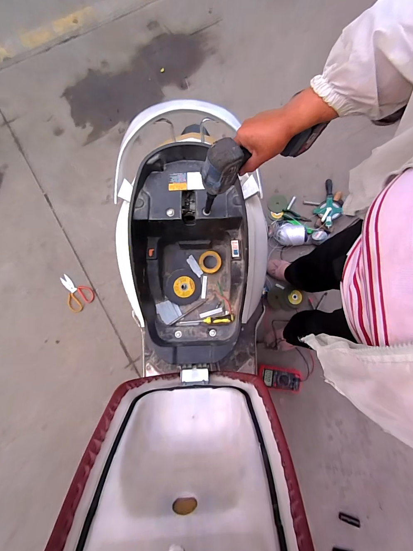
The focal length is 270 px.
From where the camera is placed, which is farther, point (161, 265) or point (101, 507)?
point (161, 265)

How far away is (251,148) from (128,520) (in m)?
0.607

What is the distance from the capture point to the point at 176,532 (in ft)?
1.414

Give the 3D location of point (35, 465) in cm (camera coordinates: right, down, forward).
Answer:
(-69.3, 75.9, 123.1)

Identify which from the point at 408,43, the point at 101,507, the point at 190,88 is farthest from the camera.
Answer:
the point at 190,88

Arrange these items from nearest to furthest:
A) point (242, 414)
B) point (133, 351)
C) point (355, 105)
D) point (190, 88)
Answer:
point (355, 105)
point (242, 414)
point (133, 351)
point (190, 88)

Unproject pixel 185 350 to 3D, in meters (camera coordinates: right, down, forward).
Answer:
(-0.052, 0.188, 0.729)

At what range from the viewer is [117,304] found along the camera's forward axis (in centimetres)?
131.7

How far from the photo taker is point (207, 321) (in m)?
0.805

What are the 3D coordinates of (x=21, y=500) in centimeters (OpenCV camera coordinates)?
(-72.0, 86.6, 120.2)

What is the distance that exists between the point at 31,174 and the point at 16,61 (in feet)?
2.601

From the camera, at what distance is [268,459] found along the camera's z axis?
20.31 inches

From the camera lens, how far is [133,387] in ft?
2.196

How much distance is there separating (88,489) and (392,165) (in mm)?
665

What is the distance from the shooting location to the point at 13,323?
1.370m

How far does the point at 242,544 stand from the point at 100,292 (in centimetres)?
112.5

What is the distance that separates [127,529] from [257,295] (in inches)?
21.40

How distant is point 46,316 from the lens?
4.420 feet

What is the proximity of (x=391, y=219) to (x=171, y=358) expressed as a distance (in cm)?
61.3

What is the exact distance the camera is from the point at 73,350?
133.2 centimetres

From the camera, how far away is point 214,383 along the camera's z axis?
2.385 feet

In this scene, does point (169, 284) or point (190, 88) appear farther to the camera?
point (190, 88)
